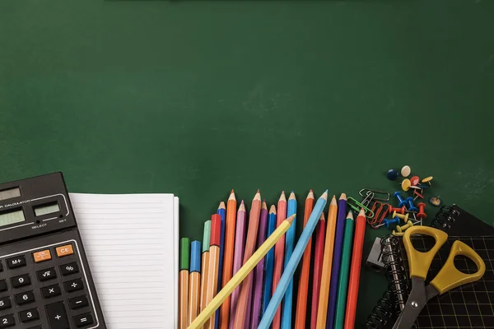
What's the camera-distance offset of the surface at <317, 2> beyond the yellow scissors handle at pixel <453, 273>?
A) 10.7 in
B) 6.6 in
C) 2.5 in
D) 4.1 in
B
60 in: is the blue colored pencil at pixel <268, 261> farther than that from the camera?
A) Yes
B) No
B
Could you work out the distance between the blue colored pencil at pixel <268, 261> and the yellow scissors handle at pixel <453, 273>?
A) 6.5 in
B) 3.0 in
A
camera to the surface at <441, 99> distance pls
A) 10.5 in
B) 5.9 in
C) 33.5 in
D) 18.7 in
C
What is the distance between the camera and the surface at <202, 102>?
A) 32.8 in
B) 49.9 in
A
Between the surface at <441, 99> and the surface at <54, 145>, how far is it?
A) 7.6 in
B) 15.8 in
B
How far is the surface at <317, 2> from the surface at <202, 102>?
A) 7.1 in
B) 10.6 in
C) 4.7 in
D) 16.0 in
A
